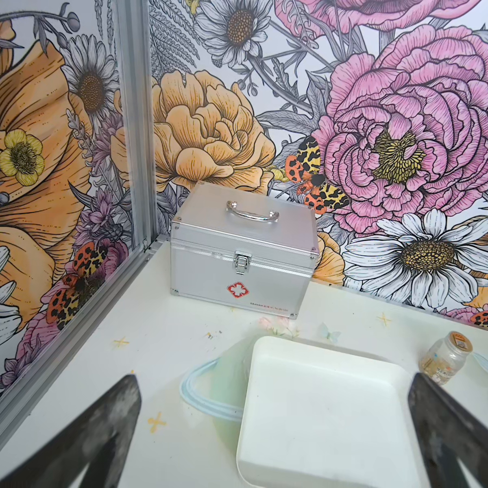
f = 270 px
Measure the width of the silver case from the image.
0.250 metres

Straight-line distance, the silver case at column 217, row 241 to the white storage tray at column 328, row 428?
It's about 0.318 metres.

